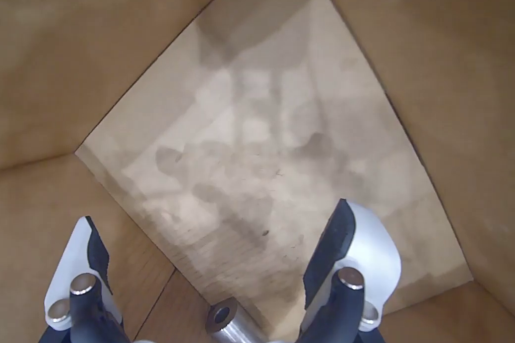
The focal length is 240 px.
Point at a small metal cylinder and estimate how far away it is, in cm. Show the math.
Pixel: (234, 327)
Opposite edges: (216, 341), (249, 315)
Apparent span = √((249 - 216)² + (341 - 315)²) = 42 px
True span ≈ 3.6 cm
Distance = focal length · true span / apparent span = 240 · 3.6 / 42 = 20.6 cm
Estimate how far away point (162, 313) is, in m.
0.20
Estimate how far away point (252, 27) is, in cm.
15.8
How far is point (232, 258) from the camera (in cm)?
22.1
